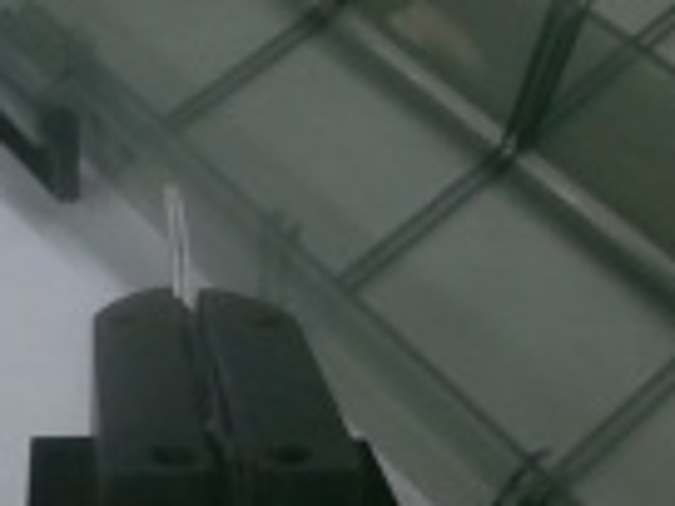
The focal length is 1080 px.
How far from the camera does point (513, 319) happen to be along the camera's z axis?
0.652 ft

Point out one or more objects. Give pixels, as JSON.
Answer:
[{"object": "thin clear plastic strip", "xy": [191, 255]}]

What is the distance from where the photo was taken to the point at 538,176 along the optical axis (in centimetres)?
21.3

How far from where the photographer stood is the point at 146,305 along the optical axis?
4.09 inches

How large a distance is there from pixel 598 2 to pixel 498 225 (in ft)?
0.191

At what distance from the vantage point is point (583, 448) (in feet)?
0.615

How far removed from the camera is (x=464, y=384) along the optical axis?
192 mm

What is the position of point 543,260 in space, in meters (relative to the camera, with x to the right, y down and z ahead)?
(0.035, 0.002, 0.205)

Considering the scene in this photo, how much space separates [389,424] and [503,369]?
0.101ft

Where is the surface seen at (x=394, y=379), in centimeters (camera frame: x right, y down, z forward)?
(0.7, 1.8, 15.4)

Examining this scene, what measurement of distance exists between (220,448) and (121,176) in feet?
0.393

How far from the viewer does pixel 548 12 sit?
0.615ft

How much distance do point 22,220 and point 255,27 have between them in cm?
6.4

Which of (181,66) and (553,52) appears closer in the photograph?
(553,52)

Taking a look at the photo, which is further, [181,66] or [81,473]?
[181,66]

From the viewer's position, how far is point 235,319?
3.90 inches

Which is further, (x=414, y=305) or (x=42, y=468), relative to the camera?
(x=414, y=305)

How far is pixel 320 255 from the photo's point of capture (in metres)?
0.203
